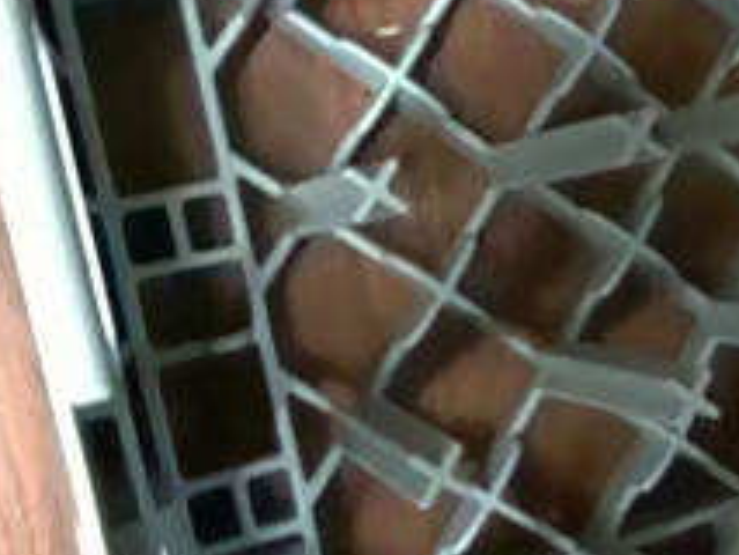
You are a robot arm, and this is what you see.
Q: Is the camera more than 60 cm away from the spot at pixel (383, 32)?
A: No
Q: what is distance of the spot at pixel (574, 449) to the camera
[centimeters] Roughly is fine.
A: About 30 cm
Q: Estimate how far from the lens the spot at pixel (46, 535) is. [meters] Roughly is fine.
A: About 0.27 m
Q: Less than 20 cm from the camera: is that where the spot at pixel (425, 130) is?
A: No
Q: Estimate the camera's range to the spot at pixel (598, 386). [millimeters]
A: About 290 mm
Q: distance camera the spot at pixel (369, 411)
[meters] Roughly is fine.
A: About 0.27 m
